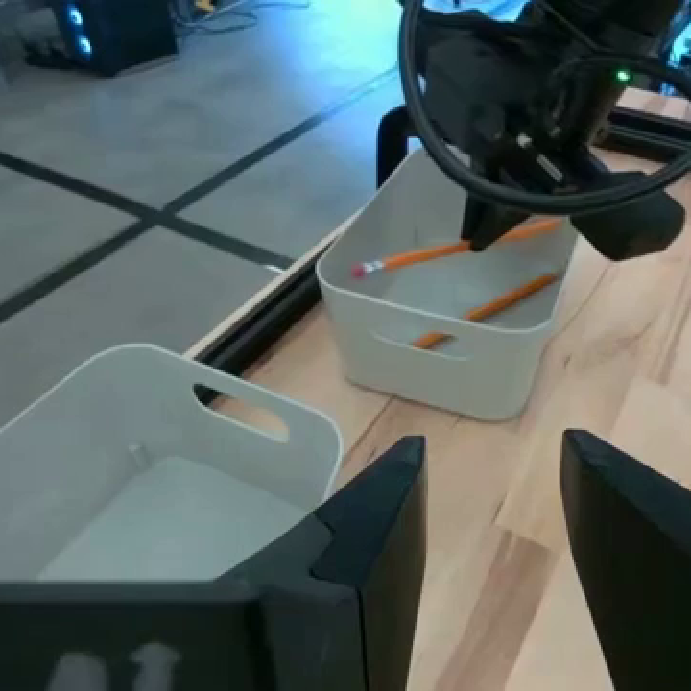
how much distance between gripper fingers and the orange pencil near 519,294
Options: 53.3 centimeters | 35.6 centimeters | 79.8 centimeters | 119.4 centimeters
35.6 centimeters
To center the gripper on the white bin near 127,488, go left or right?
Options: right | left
left
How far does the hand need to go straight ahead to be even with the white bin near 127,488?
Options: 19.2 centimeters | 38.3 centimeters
19.2 centimeters
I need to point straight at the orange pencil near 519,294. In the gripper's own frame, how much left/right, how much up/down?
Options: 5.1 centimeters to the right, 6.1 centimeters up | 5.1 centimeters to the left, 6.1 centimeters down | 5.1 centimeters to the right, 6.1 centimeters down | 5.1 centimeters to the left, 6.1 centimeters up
5.1 centimeters to the right, 6.1 centimeters down
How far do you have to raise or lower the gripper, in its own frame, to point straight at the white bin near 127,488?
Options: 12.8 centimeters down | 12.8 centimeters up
12.8 centimeters down
